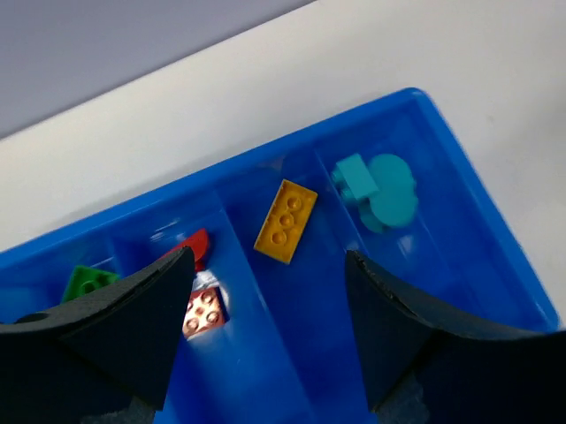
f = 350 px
**what depth is the surface at 459,227 at**
Around 26.5 centimeters.

**hey which is further back, the surface at 373,84 or the green lego at pixel 88,283**
The surface at 373,84.

**Which has more distance from the camera: the surface at 364,210 or the surface at 395,393?**
The surface at 364,210.

